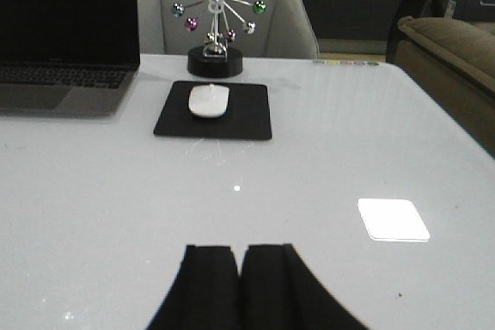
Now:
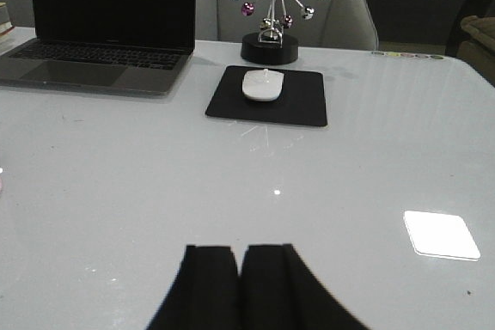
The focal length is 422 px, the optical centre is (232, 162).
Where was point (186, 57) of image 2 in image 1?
[132, 73]
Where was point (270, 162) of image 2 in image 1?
[218, 180]
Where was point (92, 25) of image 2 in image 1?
[32, 44]
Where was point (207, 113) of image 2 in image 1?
[156, 132]
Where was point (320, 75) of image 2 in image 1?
[265, 87]
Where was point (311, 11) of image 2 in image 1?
[252, 26]
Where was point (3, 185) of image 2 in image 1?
out of view
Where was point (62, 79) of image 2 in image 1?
[3, 104]
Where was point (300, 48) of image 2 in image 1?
[245, 59]
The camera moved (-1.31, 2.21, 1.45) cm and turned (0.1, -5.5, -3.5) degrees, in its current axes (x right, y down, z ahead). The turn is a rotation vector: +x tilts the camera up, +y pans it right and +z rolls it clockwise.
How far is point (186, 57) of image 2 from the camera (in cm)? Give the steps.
In image 1: (132, 73)
Lens distortion: small
With the camera's turn undone = (132, 73) rotated by (-0.1, 5.5, 3.5) degrees = (179, 71)
Shift in y = 71 - 57 = 14 px
Pixels from centre = 71 - 162 = -91 px
Depth = (focal length * move down - pixels from centre * move ahead) / shift = (422 * 2.21 - (-91) * 1.45) / 14 = (932.62 - (-131.95)) / 14 = 1064.57 / 14 = 76.0 cm
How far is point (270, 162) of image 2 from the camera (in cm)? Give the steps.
In image 1: (218, 180)
Lens distortion: small
With the camera's turn undone = (218, 180) rotated by (-0.1, 5.5, 3.5) degrees = (257, 181)
Shift in y = 181 - 162 = 19 px
Pixels from centre = 181 - 162 = 19 px
Depth = (focal length * move down - pixels from centre * move ahead) / shift = (422 * 2.21 - 19 * 1.45) / 19 = (932.62 - 27.55) / 19 = 905.07 / 19 = 47.6 cm
